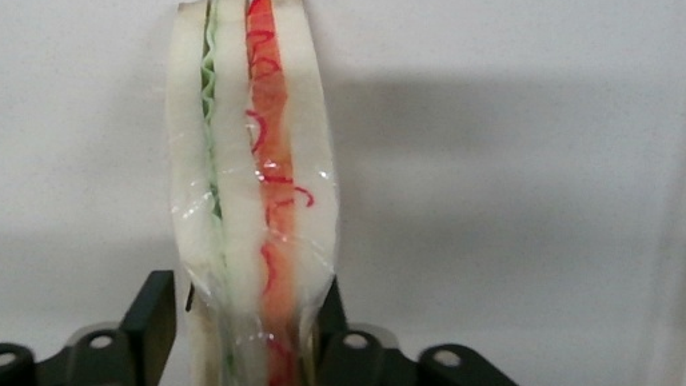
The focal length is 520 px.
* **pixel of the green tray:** Not in view
* **the sandwich at <254, 136> left-right offset from the gripper axis:** 0.4 centimetres right
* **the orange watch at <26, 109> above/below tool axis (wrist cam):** No orange watch visible
